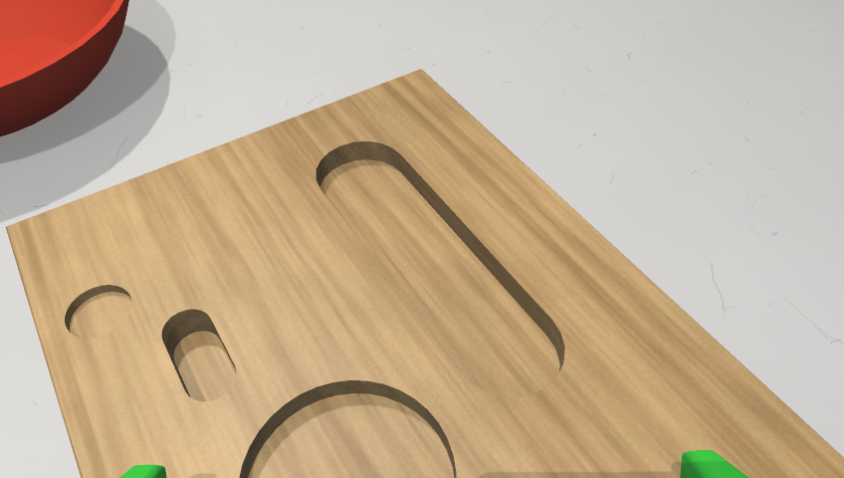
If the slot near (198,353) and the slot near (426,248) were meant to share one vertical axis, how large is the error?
6.6 centimeters
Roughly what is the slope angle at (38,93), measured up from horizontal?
64°
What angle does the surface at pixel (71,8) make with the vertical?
47°
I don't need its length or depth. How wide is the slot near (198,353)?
1.3 centimeters
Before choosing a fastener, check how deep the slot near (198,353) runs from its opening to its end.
1.1 centimeters
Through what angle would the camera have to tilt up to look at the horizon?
49°
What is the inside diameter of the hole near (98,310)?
1.7 centimeters
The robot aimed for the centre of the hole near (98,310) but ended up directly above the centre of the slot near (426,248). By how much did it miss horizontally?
8.8 centimeters
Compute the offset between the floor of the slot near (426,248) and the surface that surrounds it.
0.8 centimeters
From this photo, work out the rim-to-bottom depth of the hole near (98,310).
0.3 centimeters
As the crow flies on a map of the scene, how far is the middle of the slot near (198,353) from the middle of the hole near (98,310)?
3.1 centimeters
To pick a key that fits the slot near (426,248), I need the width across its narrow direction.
2.9 centimeters
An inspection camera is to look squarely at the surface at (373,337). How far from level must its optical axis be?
90°
